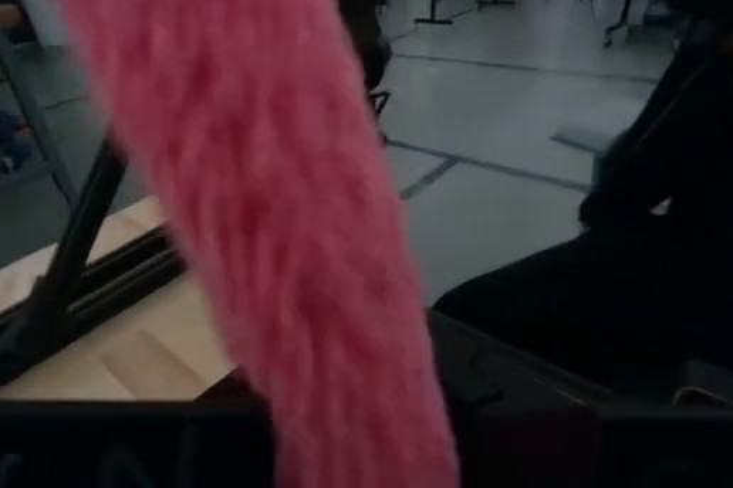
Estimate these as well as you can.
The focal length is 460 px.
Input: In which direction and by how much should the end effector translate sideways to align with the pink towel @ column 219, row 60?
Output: Left by 2.4 centimeters.
